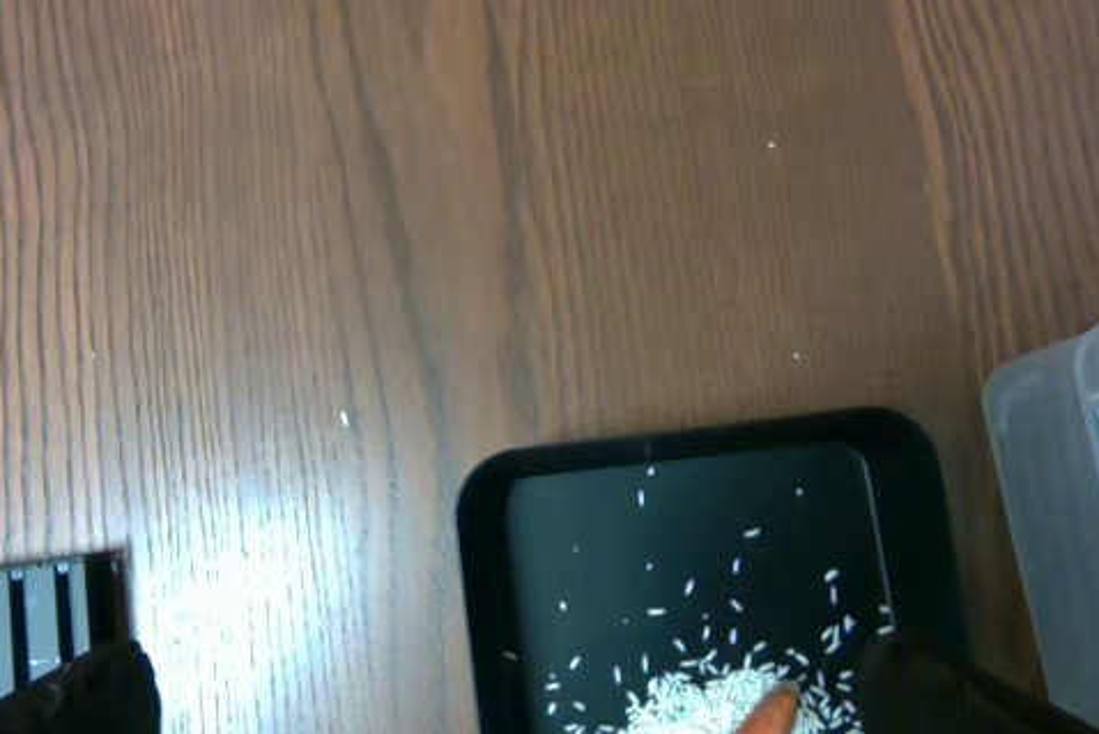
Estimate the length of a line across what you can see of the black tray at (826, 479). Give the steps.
Actual size ~ 19.0 cm
Opposite edges: (473, 644), (957, 587)
Apparent size = sqrt((957 - 473)**2 + (644 - 587)**2) = 487 px
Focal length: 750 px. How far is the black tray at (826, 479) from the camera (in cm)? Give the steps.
Distance from the camera = focal length * actual size / apparent size = 750 * 19.0 / 487 = 29.3 cm
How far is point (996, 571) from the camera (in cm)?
31.8
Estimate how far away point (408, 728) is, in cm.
31.9
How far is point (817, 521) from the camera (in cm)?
32.0
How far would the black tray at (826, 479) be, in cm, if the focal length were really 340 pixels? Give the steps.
Distance from the camera = focal length * actual size / apparent size = 340 * 19.0 / 487 = 13.3 cm
